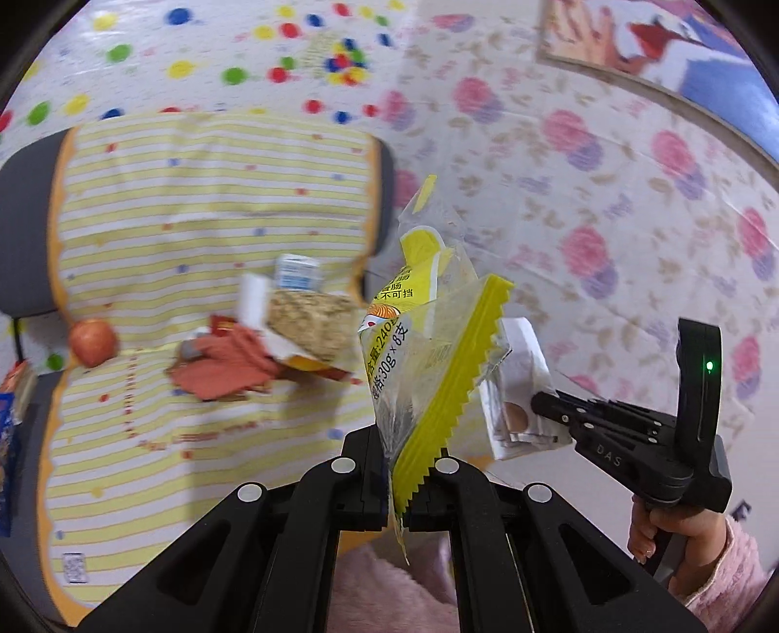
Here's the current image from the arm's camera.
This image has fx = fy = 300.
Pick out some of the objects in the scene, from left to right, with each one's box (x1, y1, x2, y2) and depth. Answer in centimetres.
- red cloth: [171, 324, 281, 400]; 30.7 cm
- instant noodle block: [268, 289, 354, 362]; 36.7 cm

